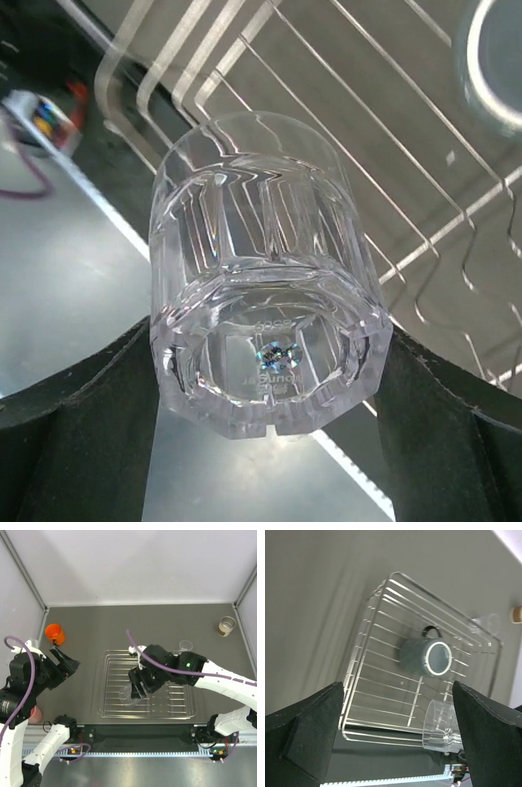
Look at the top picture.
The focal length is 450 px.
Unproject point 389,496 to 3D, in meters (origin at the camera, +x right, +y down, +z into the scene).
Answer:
(0.117, 0.216, 0.400)

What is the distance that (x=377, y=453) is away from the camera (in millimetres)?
392

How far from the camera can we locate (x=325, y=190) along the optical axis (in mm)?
134

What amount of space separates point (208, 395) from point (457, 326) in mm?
262

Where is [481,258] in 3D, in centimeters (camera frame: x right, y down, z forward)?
(15.6, -0.2, 31.0)

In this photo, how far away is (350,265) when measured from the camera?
0.116m

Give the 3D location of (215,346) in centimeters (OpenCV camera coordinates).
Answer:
(-1.2, 2.3, 12.1)

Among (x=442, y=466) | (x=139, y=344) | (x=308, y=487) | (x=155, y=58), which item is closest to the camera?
(x=442, y=466)

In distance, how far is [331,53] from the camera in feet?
1.017

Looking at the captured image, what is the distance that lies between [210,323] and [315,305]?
2.7 cm

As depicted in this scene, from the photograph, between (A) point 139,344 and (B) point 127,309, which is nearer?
(A) point 139,344

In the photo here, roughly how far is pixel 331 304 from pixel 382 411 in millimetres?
38

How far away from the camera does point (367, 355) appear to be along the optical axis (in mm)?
118

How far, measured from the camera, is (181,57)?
0.362 m

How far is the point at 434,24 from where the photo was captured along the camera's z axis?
0.911 feet

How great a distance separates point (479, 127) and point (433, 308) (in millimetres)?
132

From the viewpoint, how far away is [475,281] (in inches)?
12.43

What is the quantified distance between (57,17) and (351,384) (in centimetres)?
40.4

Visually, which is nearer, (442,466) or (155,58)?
(442,466)

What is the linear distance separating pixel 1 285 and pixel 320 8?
0.460m

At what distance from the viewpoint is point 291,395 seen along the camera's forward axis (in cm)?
12.6

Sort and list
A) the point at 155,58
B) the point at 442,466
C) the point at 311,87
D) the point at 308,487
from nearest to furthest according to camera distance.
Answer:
the point at 442,466
the point at 311,87
the point at 155,58
the point at 308,487

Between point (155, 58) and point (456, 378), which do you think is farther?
point (155, 58)
